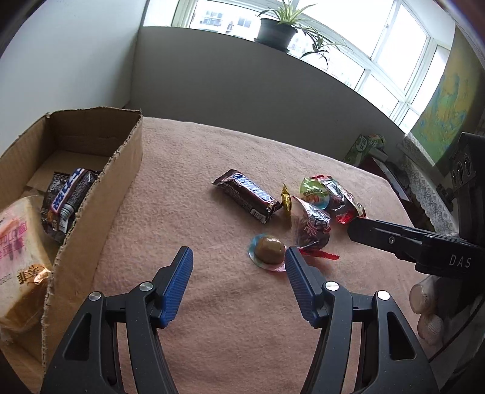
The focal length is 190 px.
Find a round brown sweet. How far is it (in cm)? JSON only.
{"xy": [270, 249], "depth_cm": 15.7}
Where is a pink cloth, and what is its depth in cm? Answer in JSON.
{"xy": [239, 334], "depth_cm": 11.2}
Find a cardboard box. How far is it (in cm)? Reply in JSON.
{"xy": [100, 138], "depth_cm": 16.8}
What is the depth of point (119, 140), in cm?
17.5
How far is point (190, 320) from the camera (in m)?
0.109
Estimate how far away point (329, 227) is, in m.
0.176
